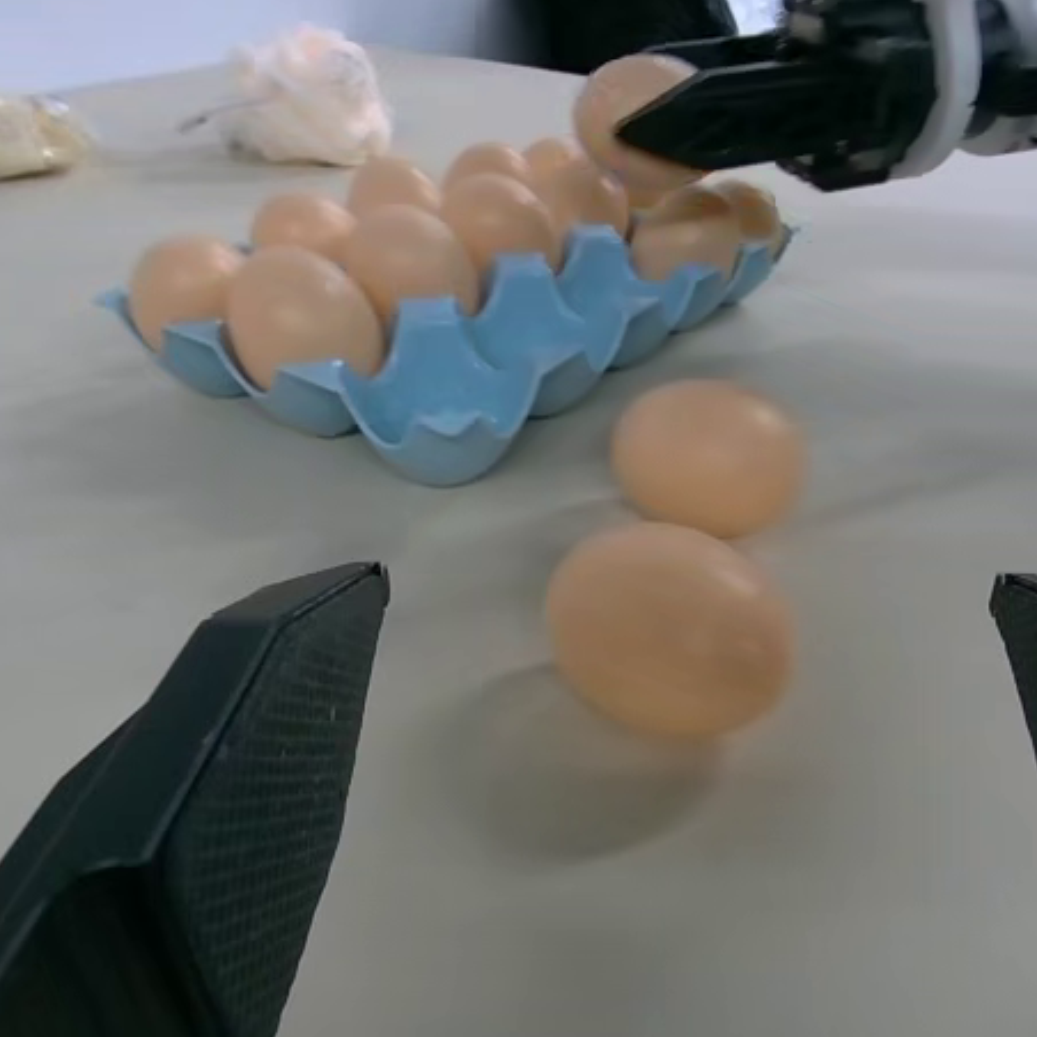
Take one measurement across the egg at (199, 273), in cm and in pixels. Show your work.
Physical size ≈ 3.5 cm
Edge pixels: (130, 310), (240, 253)
Size in the image = sqrt((240 - 130)^2 + (310 - 253)^2) = 124 px
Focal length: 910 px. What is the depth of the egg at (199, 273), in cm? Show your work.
Distance = focal length * physical size / size in the image = 910 * 3.5 / 124 = 25.7 cm
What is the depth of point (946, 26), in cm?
27.3
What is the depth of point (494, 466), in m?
0.262
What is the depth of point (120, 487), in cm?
24.3
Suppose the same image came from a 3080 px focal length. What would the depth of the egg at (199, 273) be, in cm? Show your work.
Distance = focal length * physical size / size in the image = 3080 * 3.5 / 124 = 86.9 cm
